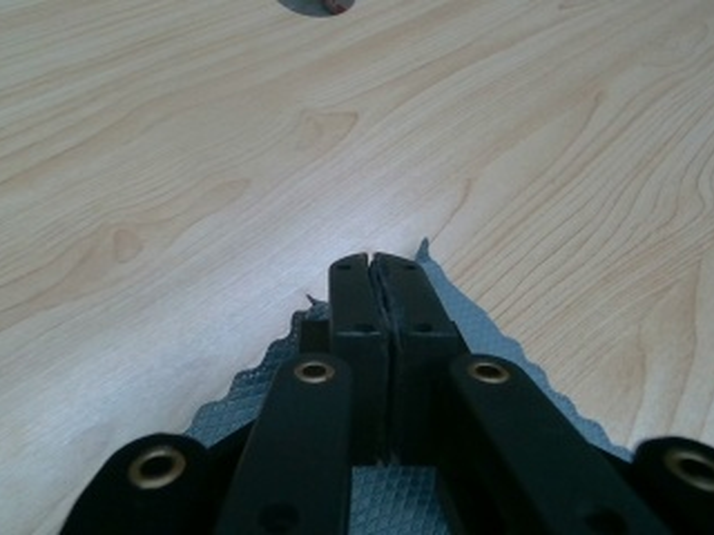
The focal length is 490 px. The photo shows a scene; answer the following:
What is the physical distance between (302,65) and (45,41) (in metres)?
0.128

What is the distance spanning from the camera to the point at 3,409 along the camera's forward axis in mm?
151

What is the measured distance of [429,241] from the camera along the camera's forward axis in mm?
214

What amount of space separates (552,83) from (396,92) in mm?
94

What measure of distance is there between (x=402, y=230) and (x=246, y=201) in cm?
6.9

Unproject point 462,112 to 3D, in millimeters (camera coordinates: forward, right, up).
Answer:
(256, 54, 81)

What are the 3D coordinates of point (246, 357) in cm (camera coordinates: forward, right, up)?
(17.5, -4.1, -3.3)

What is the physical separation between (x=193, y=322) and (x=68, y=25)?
17.8cm

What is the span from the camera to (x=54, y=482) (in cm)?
14.5

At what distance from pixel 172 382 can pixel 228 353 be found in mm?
22

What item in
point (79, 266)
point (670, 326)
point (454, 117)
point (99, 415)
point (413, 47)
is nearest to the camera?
point (99, 415)

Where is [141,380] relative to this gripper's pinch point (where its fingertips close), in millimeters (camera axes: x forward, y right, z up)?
(50, -77, -32)

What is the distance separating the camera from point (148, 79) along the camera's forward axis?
229 millimetres

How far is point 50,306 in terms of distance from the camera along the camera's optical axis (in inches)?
6.68

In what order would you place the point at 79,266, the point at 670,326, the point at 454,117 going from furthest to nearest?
the point at 454,117, the point at 670,326, the point at 79,266

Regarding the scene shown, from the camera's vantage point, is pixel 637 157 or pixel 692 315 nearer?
pixel 692 315

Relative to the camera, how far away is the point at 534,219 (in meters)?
0.230

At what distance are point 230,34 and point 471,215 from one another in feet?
0.520

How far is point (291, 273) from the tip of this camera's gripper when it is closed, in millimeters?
86

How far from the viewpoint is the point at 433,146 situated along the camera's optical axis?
24.1cm

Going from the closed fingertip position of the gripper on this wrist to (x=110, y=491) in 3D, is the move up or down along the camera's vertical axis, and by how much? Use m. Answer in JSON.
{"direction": "down", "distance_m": 0.018}

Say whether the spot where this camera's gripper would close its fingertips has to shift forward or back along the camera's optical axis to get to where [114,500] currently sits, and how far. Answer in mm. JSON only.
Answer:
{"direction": "back", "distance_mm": 62}

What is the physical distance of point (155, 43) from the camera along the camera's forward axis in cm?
24.1

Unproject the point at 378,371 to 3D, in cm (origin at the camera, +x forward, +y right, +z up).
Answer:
(8.0, 0.3, -1.7)

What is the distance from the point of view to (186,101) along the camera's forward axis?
0.743 feet

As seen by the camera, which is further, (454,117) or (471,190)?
(454,117)

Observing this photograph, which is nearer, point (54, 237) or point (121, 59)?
point (54, 237)
